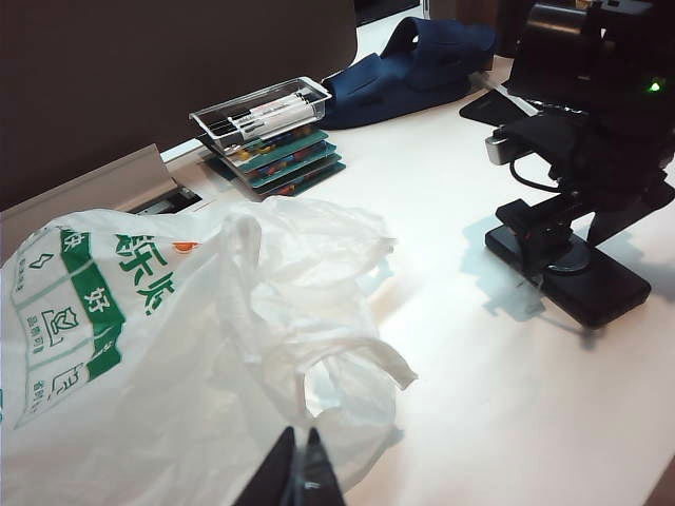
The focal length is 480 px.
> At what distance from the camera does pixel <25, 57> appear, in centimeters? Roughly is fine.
54 cm, roughly.
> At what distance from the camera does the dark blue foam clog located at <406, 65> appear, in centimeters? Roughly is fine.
72 cm, roughly.
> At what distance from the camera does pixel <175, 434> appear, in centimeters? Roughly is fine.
28 cm, roughly.
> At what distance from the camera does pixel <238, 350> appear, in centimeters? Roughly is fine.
26 cm, roughly.
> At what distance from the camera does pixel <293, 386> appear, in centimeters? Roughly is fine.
25 cm, roughly.
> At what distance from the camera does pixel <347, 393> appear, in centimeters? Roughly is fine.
34 cm, roughly.
